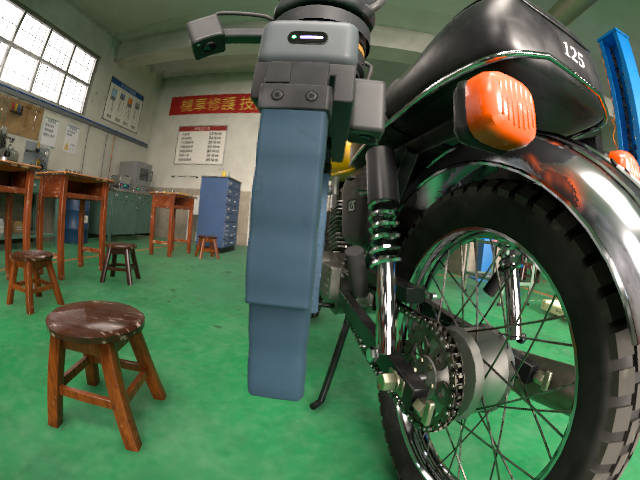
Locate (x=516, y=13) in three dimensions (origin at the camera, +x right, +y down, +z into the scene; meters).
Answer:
(0.212, -0.244, 0.213)

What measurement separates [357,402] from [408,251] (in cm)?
52.3

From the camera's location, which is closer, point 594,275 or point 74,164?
point 594,275

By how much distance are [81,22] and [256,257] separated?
5.681 meters

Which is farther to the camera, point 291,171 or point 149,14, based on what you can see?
point 149,14

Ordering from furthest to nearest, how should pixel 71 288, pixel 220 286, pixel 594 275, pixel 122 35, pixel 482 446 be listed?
pixel 122 35, pixel 220 286, pixel 71 288, pixel 482 446, pixel 594 275

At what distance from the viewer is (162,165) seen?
5693 millimetres

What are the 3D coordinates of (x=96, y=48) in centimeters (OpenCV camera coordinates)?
(-370.8, -317.7, 335.3)

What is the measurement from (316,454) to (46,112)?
4.976m

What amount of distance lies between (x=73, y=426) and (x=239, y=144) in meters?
5.746

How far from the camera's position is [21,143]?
2448 millimetres

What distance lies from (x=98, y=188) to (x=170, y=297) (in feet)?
4.141

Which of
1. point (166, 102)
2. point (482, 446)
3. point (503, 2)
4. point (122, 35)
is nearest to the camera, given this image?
point (503, 2)

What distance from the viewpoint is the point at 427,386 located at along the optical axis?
34.1 cm

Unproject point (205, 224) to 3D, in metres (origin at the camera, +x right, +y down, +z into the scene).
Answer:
(-1.621, -0.219, 4.091)

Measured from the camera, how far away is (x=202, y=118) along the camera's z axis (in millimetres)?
5617

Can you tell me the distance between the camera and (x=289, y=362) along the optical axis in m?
0.116

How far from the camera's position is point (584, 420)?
0.537 feet

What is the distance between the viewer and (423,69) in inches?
13.13

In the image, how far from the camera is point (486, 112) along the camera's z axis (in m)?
0.194

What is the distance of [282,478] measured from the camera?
479 mm

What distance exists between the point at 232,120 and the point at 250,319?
245.61 inches

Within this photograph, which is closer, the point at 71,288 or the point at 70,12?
the point at 71,288
